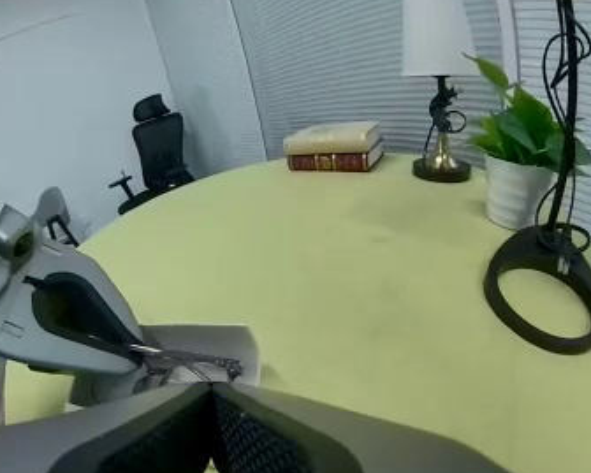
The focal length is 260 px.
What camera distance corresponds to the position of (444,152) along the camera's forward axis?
0.571 m

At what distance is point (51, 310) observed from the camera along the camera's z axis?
130mm

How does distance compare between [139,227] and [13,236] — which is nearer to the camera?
[13,236]

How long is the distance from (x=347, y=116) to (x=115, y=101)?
1.974 metres

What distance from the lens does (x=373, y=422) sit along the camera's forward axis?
0.253 ft

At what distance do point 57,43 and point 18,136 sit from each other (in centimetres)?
86.8

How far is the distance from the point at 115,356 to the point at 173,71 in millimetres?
2367

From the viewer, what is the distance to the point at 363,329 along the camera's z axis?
25.4 centimetres

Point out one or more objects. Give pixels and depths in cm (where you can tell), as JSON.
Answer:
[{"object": "glasses", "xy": [185, 363]}, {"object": "case", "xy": [227, 343], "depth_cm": 20.0}]

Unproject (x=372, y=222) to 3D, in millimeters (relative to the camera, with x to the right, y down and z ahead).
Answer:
(123, -22, 440)

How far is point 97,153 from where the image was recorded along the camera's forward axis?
1783 millimetres

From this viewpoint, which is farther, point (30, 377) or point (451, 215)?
point (451, 215)

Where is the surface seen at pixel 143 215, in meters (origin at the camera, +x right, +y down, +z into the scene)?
(-0.399, -0.060, 0.623)

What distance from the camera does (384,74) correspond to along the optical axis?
817 millimetres

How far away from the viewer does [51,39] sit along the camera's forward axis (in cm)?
126.7

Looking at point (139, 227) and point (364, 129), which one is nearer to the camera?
point (139, 227)

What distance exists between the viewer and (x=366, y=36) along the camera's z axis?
0.785 m

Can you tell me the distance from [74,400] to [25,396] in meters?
0.097
